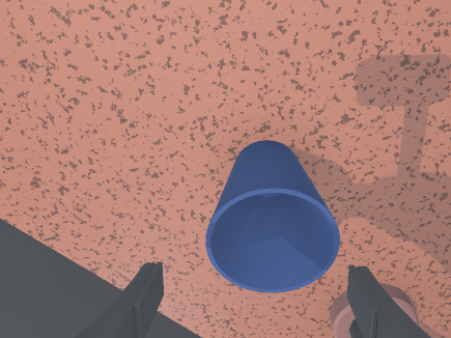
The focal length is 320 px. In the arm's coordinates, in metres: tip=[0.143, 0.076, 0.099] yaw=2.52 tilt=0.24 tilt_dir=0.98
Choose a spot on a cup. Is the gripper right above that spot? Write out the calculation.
Cup: pixel (271, 223)
Where the gripper would land: (253, 149)
Gap right in the image ≈ 0.014 m
Gap up in the image ≈ -0.051 m
Image right, in the arm's axes = (cos(yaw), sin(yaw)) = (cos(2.52), sin(2.52)) = (-0.813, 0.582)
Image up, in the arm's axes = (-sin(yaw), cos(yaw)) = (-0.582, -0.813)
Move = gap right × image right + gap up × image up = 0.014 × (-0.813, 0.582) + (-0.051) × (-0.582, -0.813) = (0.018, 0.050) m
New position = tip + move = (0.143, 0.076) + (0.018, 0.050) = (0.161, 0.126) m
Length of the move = √(0.018² + 0.050²) = 0.053 m
Lined up (within 0.02 m)? 0.053 ≥ 0.02, so no
